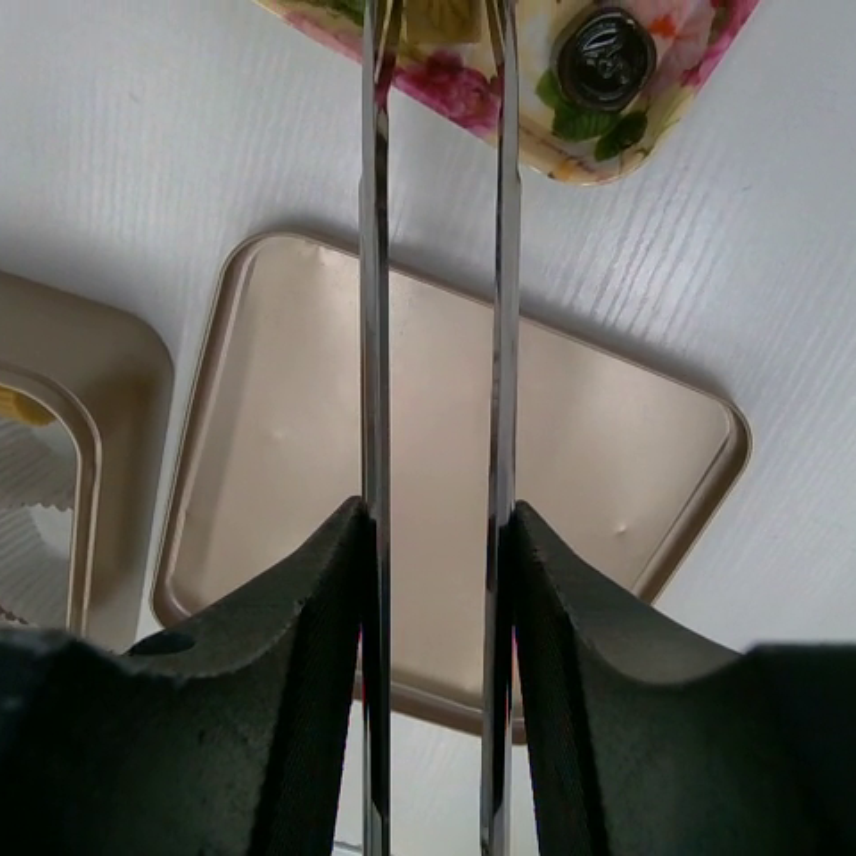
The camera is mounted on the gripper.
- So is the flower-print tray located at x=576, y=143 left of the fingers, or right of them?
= right
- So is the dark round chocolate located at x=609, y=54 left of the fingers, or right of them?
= right
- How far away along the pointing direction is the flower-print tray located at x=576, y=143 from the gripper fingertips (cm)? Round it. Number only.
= 11
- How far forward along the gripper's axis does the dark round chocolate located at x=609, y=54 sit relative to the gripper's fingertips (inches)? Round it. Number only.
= 4
